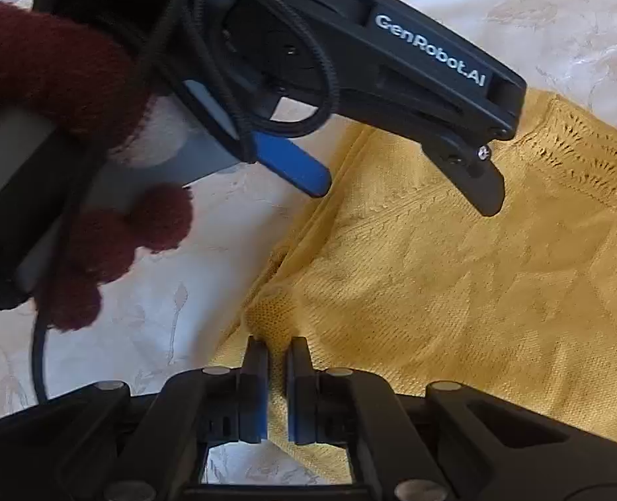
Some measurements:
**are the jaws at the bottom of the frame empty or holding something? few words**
closed on a pinch of fabric

**What distance is there between the garment at <502, 278> and the spot at <422, 194>? Tell me briefly.**
About 5.6 cm.

**I'd like to know which is nearer the camera: the spot at <612, 131> or the spot at <270, 460>. Tell me briefly.**
Looks like the spot at <270, 460>.

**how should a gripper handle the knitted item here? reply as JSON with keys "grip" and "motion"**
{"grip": "pinch a fold or edge firmly enough not to slip, without snagging the knit", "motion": "lift and move slowly so it doesn't stretch or bunch up"}

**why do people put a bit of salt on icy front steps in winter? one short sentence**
Salt lowers the freezing point of water, so the ice melts and the steps are less slippery.

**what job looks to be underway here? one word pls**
folding

